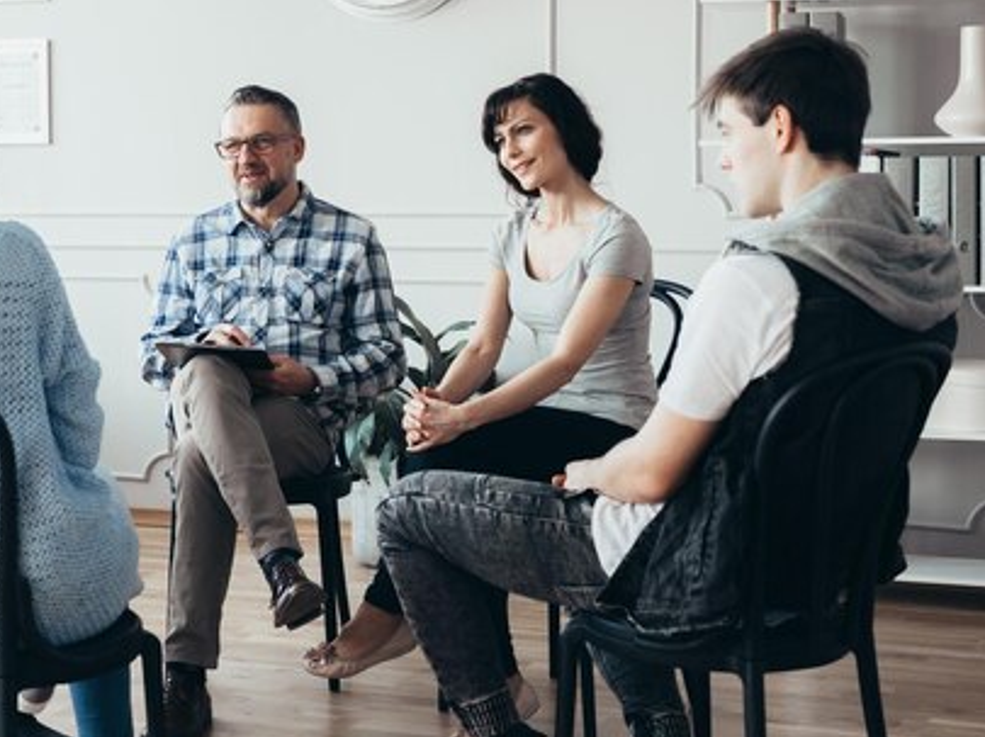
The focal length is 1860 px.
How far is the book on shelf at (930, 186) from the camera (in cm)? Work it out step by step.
Edge pixels: (933, 156), (932, 223)
True size: about 16.0 cm
Size in the image = sqrt((933 - 932)^2 + (223 - 156)^2) = 67 px
Depth = focal length * true size / size in the image = 1860 * 16.0 / 67 = 444.2 cm
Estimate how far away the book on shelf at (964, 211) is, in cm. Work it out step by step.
Edge pixels: (964, 154), (964, 283)
True size: about 30.7 cm
Size in the image = 283 - 154 = 129 px
Depth = focal length * true size / size in the image = 1860 * 30.7 / 129 = 442.7 cm
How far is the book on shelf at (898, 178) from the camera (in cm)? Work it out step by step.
Edge pixels: (909, 156), (910, 211)
True size: about 13.3 cm
Size in the image = sqrt((910 - 909)^2 + (211 - 156)^2) = 55 px
Depth = focal length * true size / size in the image = 1860 * 13.3 / 55 = 449.8 cm
